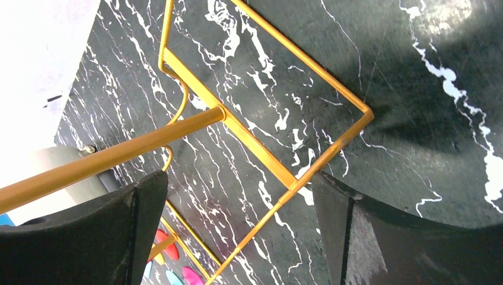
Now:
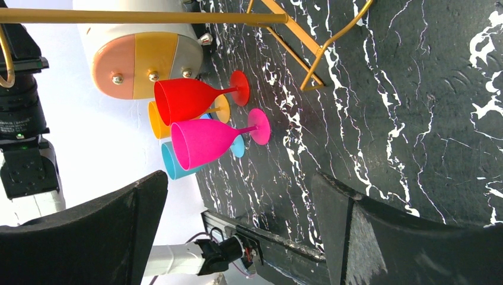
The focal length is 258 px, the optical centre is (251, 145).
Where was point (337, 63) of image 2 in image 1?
[252, 274]
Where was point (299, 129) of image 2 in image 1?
out of view
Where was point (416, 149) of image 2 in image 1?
out of view
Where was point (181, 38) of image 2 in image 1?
hidden
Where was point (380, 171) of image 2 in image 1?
out of view
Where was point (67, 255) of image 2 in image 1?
on the gripper
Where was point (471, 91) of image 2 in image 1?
out of view
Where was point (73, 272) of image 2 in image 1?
on the gripper
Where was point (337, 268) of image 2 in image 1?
on the gripper
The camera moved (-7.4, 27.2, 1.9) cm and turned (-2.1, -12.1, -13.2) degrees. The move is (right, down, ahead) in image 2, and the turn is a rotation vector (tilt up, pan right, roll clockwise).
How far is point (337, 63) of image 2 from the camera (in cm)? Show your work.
Same point in image 1: (252, 274)
Lens distortion: small
Corrected for the turn = (252, 274) rotated by (2.1, 12.1, 13.2) degrees = (278, 267)
Parallax in y = 267 - 63 = 204 px
Pixels from centre = 267 - 145 = 122 px
Depth = (focal length × move down - pixels from centre × move ahead) / parallax = (258 × 27.2 - 122 × 1.9) / 204 = (7017.6 - 231.8) / 204 = 6785.8 / 204 = 33.3 cm
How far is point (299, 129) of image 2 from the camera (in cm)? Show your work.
Same point in image 1: out of view, so can't triangulate
Depth by eye ≈ 42.4 cm
